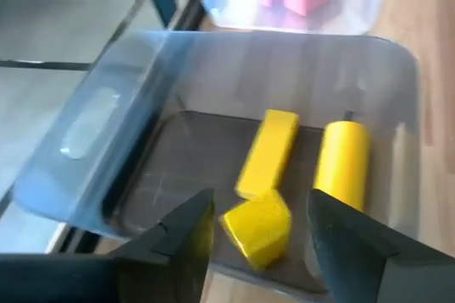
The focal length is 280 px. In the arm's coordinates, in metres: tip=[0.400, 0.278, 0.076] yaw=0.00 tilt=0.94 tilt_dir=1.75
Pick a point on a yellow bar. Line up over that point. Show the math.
Yellow bar: at (269, 154)
Where the gripper would land: (284, 246)
Error right in the image ≈ -0.005 m
Error up in the image ≈ 0.062 m
Image right, in the arm's axes = (cos(yaw), sin(yaw)) = (cos(0.00), sin(0.00)) = (1.000, 0.000)
Image up, in the arm's axes = (-sin(yaw), cos(yaw)) = (0.000, 1.000)
Move = error right × image right + error up × image up = -0.005 × (1.000, 0.000) + 0.062 × (0.000, 1.000) = (-0.005, 0.062) m
Goal = tip + move = (0.400, 0.278) + (-0.005, 0.062) = (0.395, 0.340) m
Distance to move = √((-0.005)² + 0.062²) = 0.062 m
Lined up before moving (within 0.02 m)? 0.062 ≥ 0.02, so no
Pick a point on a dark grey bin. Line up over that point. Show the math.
Dark grey bin: at (395, 101)
Where the gripper would land: (284, 246)
Error right in the image ≈ 0.071 m
Error up in the image ≈ 0.063 m
Image right, in the arm's axes = (cos(yaw), sin(yaw)) = (cos(0.00), sin(0.00)) = (1.000, 0.000)
Image up, in the arm's axes = (-sin(yaw), cos(yaw)) = (0.000, 1.000)
Move = error right × image right + error up × image up = 0.071 × (1.000, 0.000) + 0.063 × (0.000, 1.000) = (0.071, 0.063) m
Goal = tip + move = (0.400, 0.278) + (0.071, 0.063) = (0.471, 0.341) m
Distance to move = √(0.071² + 0.063²) = 0.095 m
Lined up before moving (within 0.02 m)? 0.095 ≥ 0.02, so no
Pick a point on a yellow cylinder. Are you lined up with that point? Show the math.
Yellow cylinder: at (342, 165)
Where the gripper would land: (284, 246)
Error right in the image ≈ 0.041 m
Error up in the image ≈ 0.043 m
Image right, in the arm's axes = (cos(yaw), sin(yaw)) = (cos(0.00), sin(0.00)) = (1.000, 0.000)
Image up, in the arm's axes = (-sin(yaw), cos(yaw)) = (0.000, 1.000)
Move = error right × image right + error up × image up = 0.041 × (1.000, 0.000) + 0.043 × (0.000, 1.000) = (0.041, 0.043) m
Goal = tip + move = (0.400, 0.278) + (0.041, 0.043) = (0.441, 0.321) m
Distance to move = √(0.041² + 0.043²) = 0.059 m
Lined up (within 0.02 m)? 0.059 ≥ 0.02, so no
